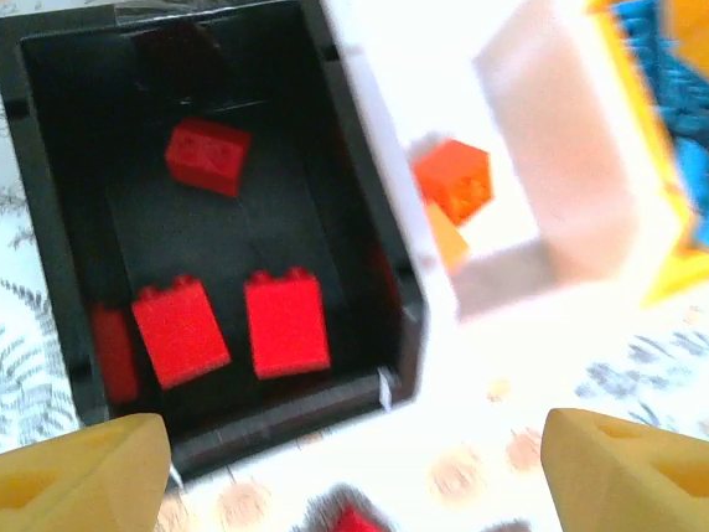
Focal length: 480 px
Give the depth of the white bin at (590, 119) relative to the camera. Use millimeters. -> Roughly 220 mm from the viewpoint.
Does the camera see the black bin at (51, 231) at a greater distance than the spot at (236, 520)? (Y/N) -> N
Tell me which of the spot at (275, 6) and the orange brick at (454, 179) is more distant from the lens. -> The orange brick at (454, 179) is the farther one.
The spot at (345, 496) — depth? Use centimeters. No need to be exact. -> Roughly 23 cm from the viewpoint.
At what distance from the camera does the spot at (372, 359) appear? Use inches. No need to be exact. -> Its depth is about 9 in.
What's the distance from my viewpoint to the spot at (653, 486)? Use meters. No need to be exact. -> 0.06 m from the camera.
